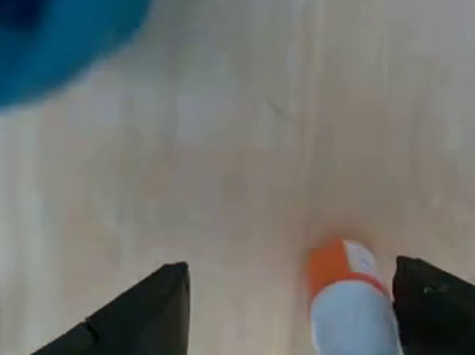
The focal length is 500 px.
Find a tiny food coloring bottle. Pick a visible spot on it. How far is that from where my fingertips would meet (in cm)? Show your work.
Where the fingertips would meet: at (287, 272), depth ≈ 11.0 cm
Tiny food coloring bottle: at (348, 331), depth ≈ 9.7 cm
Ahead = object depth − fingertip depth = 9.7 − 11.0 = -1.3 cm
Right of the fingertips ≈ 1.1 cm
Down from the fingertips ≈ 0.9 cm
Distance = √(ahead² + right² + down²) = √((-1.3)² + 1.1² + 0.9²) = 1.9 cm
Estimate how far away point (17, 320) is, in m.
0.14
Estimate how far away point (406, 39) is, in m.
0.12
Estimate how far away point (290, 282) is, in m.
0.14
